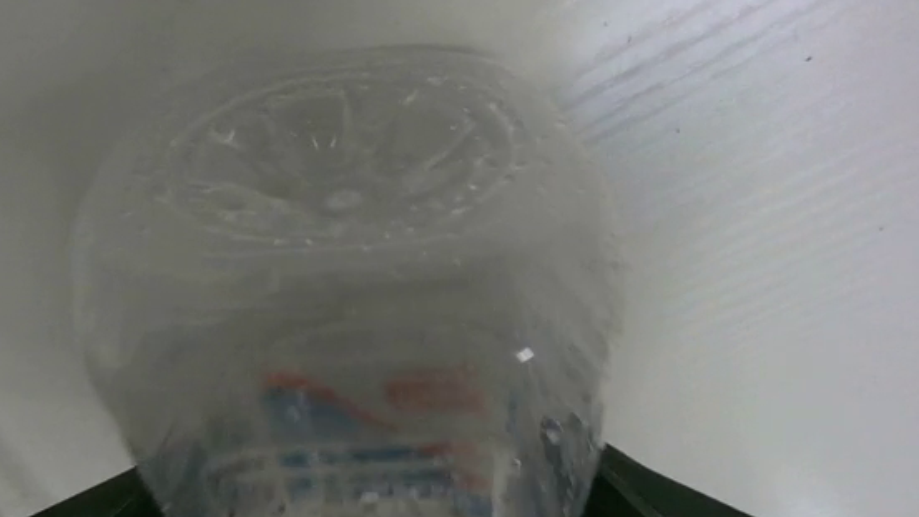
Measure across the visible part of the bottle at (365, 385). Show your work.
True span ≈ 11.4 cm
Opposite edges: (97, 385), (600, 385)
Span in the image = 600 - 97 = 503 px
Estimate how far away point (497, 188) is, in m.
0.111
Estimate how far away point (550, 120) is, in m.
0.107
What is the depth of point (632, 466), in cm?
10.7
